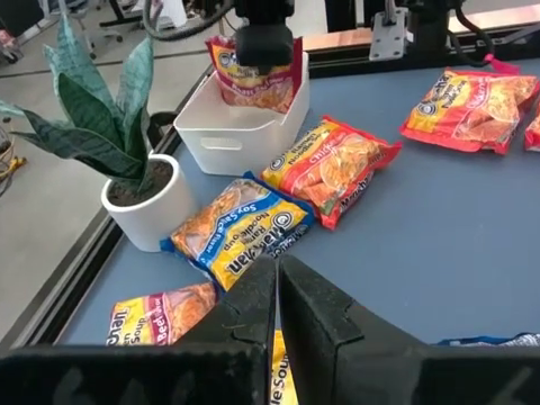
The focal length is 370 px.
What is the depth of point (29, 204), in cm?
214.0
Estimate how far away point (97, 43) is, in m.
4.056
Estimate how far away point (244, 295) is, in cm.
7.7
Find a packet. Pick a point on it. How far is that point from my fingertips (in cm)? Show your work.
Where the fingertips would meet: pixel (276, 269), depth ≈ 11.0 cm
Packet: pixel (323, 170), depth ≈ 39.5 cm
Ahead = object depth - fingertip depth = 39.5 - 11.0 = 28.5 cm
Right of the fingertips ≈ 7.7 cm
Down from the fingertips ≈ -5.7 cm
Straight-line distance = sqrt(ahead^2 + right^2 + down^2) = sqrt(28.5^2 + 7.7^2 + (-5.7)^2) = 30.1 cm
